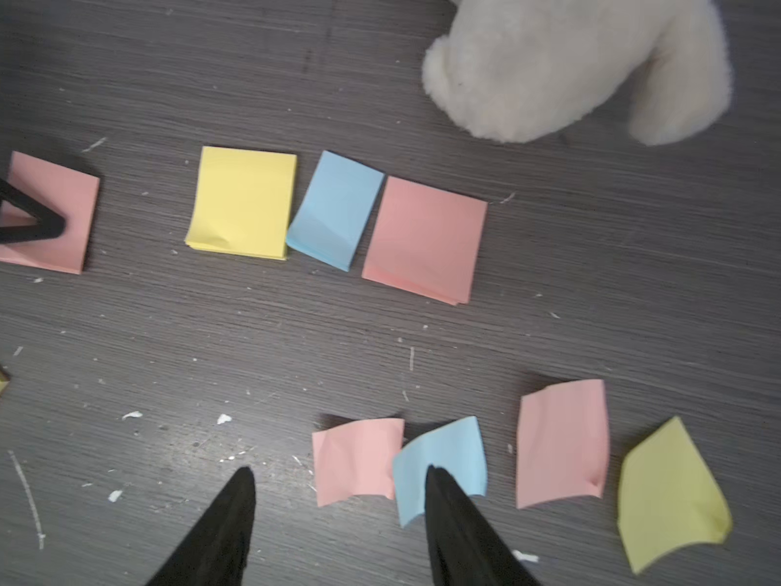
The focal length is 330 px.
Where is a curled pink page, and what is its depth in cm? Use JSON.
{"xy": [358, 448], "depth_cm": 24.7}
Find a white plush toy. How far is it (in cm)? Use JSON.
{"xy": [530, 62], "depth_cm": 17.8}
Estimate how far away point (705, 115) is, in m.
0.168
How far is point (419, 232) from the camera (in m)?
0.246
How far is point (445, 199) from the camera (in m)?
0.250
